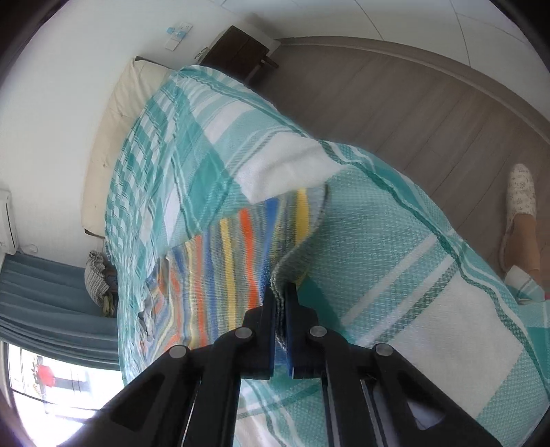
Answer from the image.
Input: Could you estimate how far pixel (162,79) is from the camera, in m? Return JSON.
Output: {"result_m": 0.963}
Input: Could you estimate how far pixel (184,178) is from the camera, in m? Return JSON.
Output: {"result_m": 0.290}
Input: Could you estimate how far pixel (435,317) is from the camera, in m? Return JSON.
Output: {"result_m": 0.075}
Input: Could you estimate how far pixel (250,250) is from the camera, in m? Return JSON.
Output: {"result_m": 0.155}
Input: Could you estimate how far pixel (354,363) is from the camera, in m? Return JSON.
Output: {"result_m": 0.064}
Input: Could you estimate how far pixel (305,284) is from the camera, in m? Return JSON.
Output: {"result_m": 0.123}
